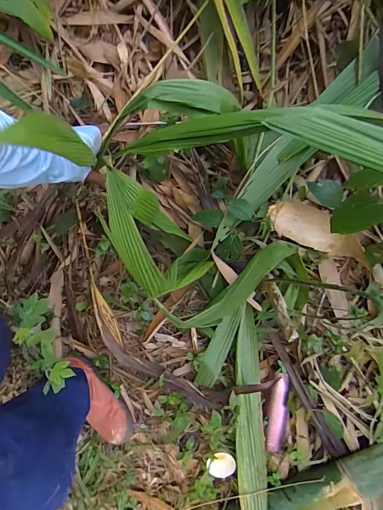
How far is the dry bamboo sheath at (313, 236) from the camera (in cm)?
81.2
